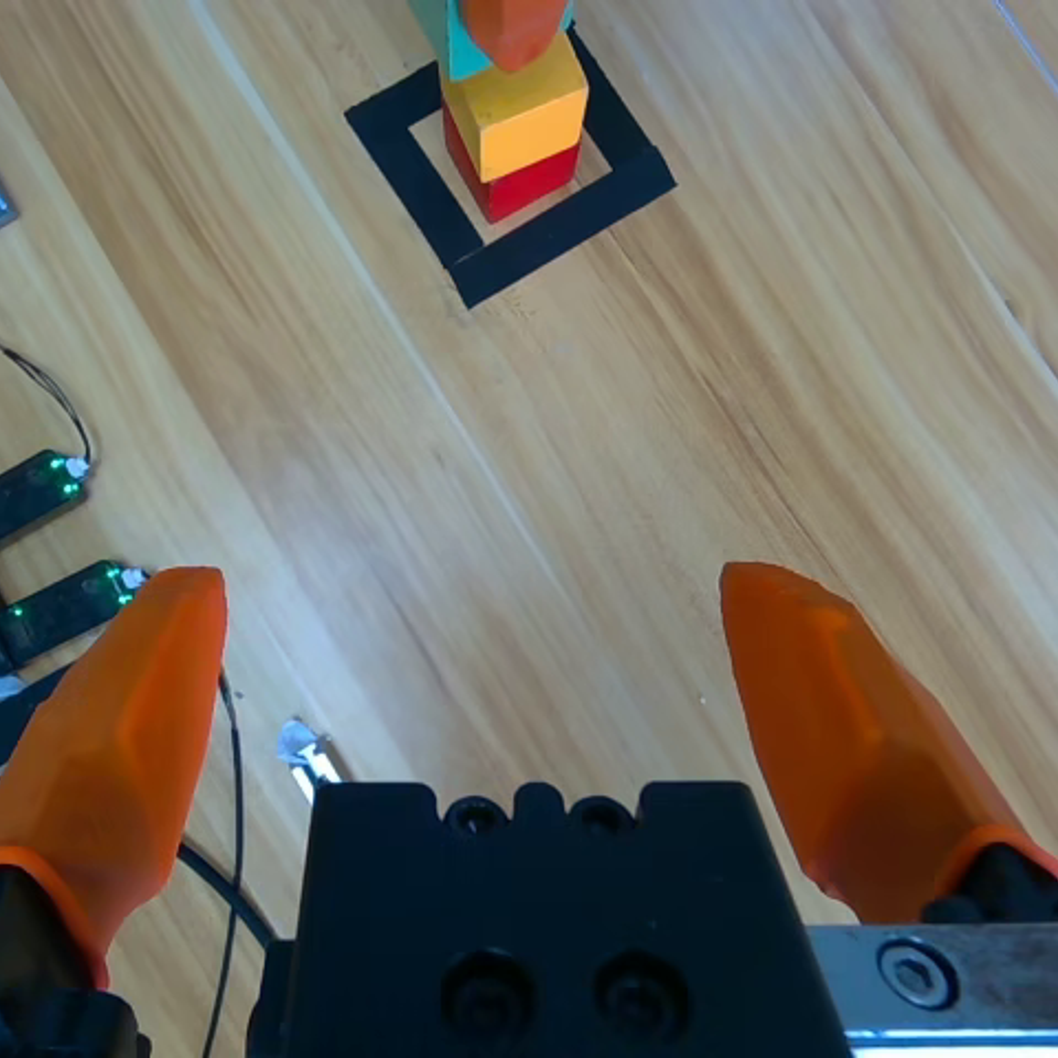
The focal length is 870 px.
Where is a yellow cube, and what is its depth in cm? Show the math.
Position in the image: (516, 120)
Edges: (461, 132), (585, 82)
Span in the image = √((585 - 461)² + (132 - 82)²) = 134 px
Real span ≈ 4.4 cm
Depth = focal length · real span / span in the image = 870 · 4.4 / 134 = 28.6 cm
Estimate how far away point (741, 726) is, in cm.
35.0
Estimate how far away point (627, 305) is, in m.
0.359
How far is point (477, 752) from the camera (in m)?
0.353
